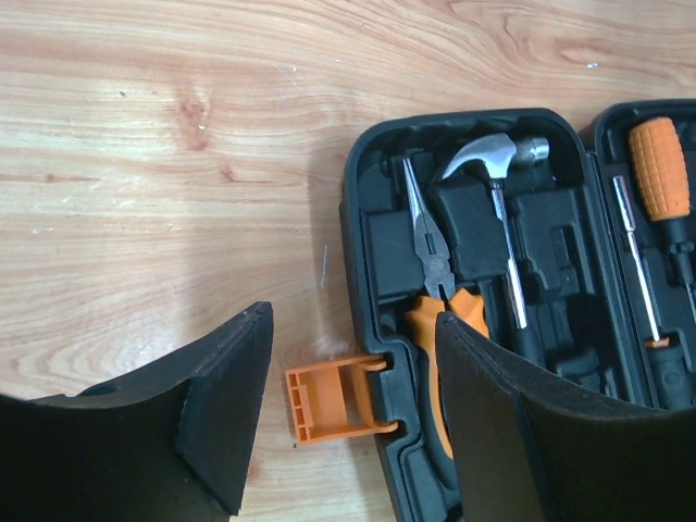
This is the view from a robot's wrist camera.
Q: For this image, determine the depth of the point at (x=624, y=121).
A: 261mm
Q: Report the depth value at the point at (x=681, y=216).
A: 260mm
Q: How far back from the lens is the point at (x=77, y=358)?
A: 184mm
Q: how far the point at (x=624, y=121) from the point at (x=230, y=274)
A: 253mm
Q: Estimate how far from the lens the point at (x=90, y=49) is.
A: 199mm
